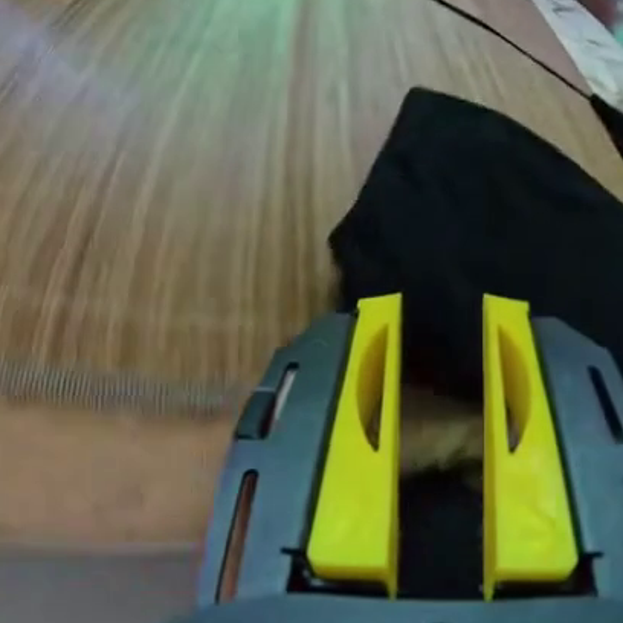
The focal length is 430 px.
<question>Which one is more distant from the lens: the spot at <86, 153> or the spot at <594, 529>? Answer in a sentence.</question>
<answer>Of the spot at <86, 153> and the spot at <594, 529>, the one with the larger depth is the spot at <86, 153>.</answer>
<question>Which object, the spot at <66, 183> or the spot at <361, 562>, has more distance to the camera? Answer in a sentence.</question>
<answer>Out of the spot at <66, 183> and the spot at <361, 562>, the one further from the camera is the spot at <66, 183>.</answer>
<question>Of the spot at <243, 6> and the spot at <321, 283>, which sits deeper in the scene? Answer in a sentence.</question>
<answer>Of the spot at <243, 6> and the spot at <321, 283>, the one sitting further away is the spot at <243, 6>.</answer>
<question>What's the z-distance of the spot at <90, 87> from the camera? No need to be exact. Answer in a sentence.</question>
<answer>In this image, the depth of the spot at <90, 87> is roughly 30 cm.</answer>
